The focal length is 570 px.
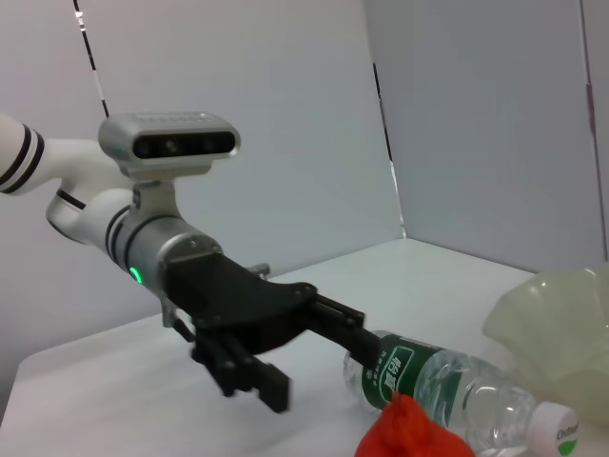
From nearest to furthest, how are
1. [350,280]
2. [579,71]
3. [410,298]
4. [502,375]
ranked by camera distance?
1. [502,375]
2. [579,71]
3. [410,298]
4. [350,280]

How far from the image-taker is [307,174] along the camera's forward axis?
2.953ft

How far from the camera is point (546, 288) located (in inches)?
20.19

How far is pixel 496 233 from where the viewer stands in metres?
0.742

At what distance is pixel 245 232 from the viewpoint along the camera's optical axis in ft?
2.899

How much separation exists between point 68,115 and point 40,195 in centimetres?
11.5

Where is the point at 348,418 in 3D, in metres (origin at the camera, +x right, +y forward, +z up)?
(0.031, 0.468, -0.153)

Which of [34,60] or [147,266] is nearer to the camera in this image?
[147,266]

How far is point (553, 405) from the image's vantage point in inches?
14.08

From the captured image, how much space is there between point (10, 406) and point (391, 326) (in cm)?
42.4

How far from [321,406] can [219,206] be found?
1.435 ft

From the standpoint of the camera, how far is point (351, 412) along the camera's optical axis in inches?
18.79

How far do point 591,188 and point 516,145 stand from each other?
10.8cm

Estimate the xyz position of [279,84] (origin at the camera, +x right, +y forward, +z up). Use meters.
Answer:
(-0.047, 0.863, 0.217)

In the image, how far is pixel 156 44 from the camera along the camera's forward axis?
80.0cm

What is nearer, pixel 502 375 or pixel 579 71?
pixel 502 375

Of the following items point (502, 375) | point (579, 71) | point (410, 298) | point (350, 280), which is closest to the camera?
point (502, 375)

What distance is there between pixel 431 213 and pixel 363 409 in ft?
1.485

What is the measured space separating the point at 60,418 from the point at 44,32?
486 mm

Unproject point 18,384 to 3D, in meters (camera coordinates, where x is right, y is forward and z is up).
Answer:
(-0.347, 0.691, -0.183)

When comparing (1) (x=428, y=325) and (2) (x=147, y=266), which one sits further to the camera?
(1) (x=428, y=325)

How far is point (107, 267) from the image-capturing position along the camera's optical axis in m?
0.829

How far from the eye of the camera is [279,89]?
2.835 ft
